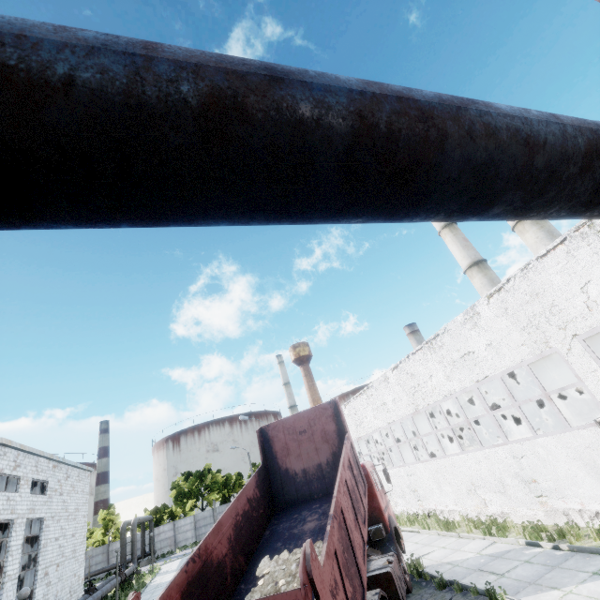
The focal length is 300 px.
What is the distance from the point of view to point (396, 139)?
1118 mm

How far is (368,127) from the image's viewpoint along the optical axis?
1.07m

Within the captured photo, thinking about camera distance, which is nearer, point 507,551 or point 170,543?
point 507,551

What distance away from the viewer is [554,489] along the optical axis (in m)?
10.6

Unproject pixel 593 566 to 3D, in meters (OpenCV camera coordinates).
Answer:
(7.45, 6.77, 7.61)

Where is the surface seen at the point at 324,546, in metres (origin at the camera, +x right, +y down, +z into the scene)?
(0.38, 3.75, 4.57)

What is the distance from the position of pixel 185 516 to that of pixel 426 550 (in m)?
54.9

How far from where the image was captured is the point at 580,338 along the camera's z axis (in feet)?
30.9

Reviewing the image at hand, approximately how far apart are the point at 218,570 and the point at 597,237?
13.1 meters

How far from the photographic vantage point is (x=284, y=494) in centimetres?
953

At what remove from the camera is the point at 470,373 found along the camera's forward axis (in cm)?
1330

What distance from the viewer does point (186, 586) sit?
18.1ft

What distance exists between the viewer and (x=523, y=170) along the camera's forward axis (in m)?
1.41

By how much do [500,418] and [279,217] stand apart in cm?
2864

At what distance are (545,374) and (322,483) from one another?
92.1 ft

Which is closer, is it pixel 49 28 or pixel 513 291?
pixel 49 28

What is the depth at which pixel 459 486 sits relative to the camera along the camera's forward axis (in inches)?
572

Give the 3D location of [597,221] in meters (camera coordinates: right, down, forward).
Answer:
(8.65, -2.28, 8.72)

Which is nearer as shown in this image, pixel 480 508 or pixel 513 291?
pixel 513 291

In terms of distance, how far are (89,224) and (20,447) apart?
29.2m

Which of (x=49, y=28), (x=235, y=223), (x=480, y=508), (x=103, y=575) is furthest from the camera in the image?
(x=103, y=575)

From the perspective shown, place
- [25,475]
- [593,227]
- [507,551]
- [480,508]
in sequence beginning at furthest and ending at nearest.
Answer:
[25,475], [480,508], [507,551], [593,227]

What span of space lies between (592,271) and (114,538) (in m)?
63.1
